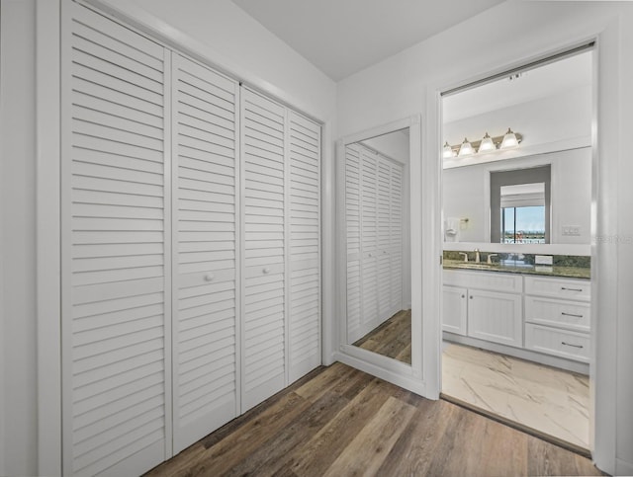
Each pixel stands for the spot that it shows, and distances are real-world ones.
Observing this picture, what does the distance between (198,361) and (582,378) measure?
290cm

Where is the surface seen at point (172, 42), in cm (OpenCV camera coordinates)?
(-73, -99, 133)

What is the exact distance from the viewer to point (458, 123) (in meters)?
3.19

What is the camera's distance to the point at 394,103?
207 cm

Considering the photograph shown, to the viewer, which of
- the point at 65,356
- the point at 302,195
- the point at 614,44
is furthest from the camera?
the point at 302,195

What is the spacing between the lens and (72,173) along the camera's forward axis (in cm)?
106

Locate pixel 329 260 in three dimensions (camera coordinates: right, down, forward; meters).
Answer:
(0.12, 0.19, 2.34)

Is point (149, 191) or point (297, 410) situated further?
point (297, 410)

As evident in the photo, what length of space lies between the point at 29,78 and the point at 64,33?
24 cm

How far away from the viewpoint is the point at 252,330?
177cm

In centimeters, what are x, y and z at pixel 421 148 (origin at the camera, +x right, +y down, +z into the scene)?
(76, -65, 190)

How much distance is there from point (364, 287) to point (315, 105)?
1631 millimetres

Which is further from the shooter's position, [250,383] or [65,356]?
[250,383]

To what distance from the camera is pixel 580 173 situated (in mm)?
2518

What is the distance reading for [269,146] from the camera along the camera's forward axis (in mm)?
1858

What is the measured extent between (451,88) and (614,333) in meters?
1.65

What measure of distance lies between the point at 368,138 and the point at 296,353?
1.86 metres

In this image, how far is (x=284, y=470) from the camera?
131cm

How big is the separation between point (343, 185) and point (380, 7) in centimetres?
121

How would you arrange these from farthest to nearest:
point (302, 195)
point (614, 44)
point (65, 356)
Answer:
point (302, 195) → point (614, 44) → point (65, 356)

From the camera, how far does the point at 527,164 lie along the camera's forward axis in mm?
2787

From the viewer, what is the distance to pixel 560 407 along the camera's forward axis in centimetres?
177

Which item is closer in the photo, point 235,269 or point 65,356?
point 65,356
